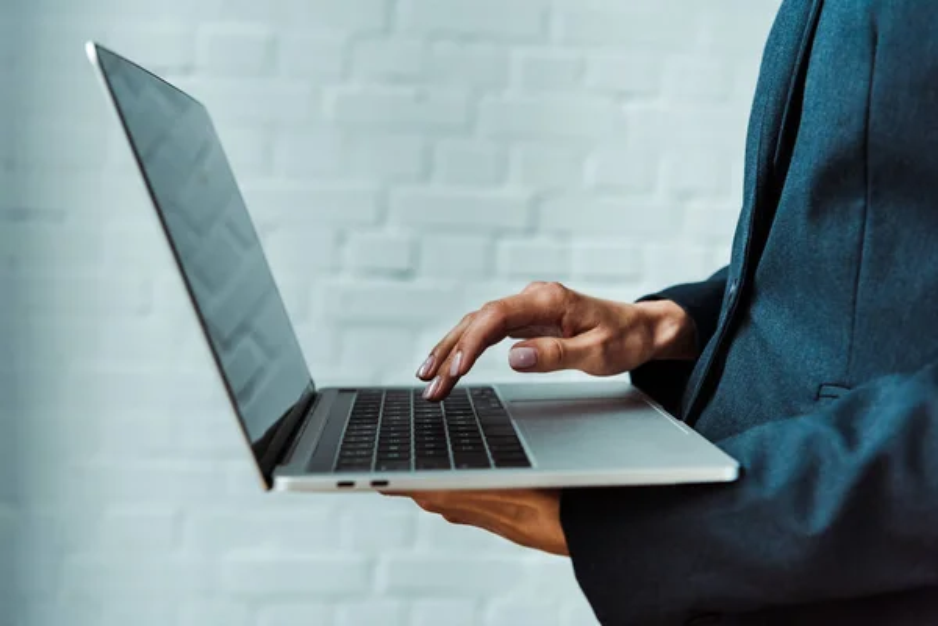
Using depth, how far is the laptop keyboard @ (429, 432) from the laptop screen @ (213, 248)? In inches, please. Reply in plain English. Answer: It's about 5.5in.
